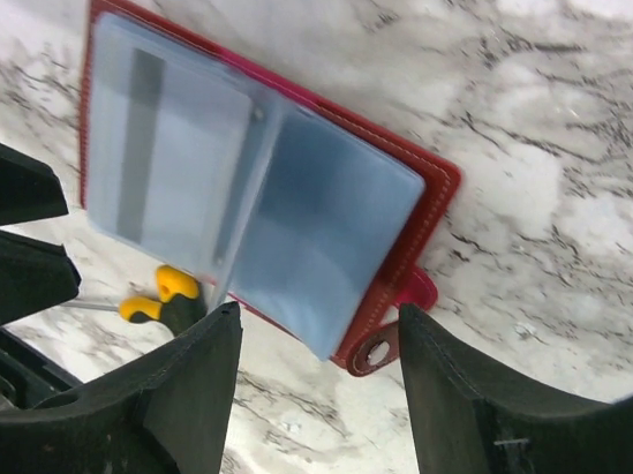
**Question:** How much farther away does the surface at (413, 341) sit than the surface at (534, 420), in centimeters?
**Answer:** 7.2 cm

**Question:** Work out how far the card holder at (430, 204) is from the camera's viewpoint. Use centimeters.
**Answer:** 15.8 cm

**Question:** Which one is more in the foreground, the surface at (21, 388) or the surface at (149, 108)?
**Answer:** the surface at (149, 108)

**Question:** Nearer to camera: the surface at (16, 13), or the surface at (65, 318)?
**Answer:** the surface at (16, 13)

**Question:** Is the surface at (279, 197) more distant from the camera than 30 cm? (yes/no)
**Answer:** no

